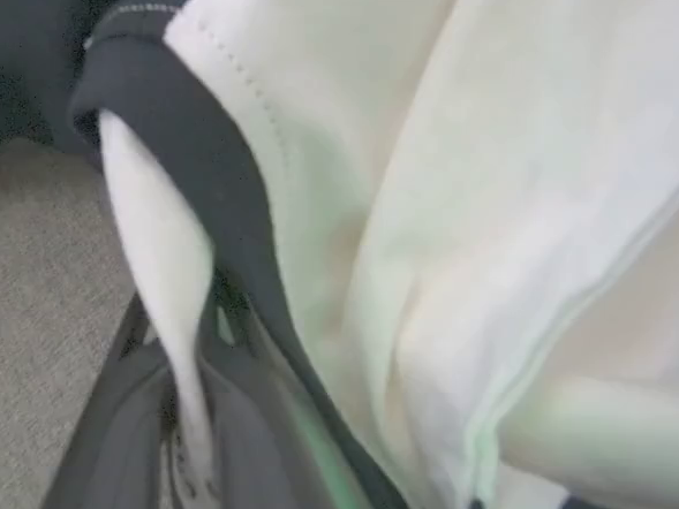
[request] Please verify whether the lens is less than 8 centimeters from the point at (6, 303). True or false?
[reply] false
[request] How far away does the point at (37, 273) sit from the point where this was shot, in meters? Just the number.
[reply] 0.151
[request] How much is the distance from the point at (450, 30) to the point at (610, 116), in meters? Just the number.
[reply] 0.041
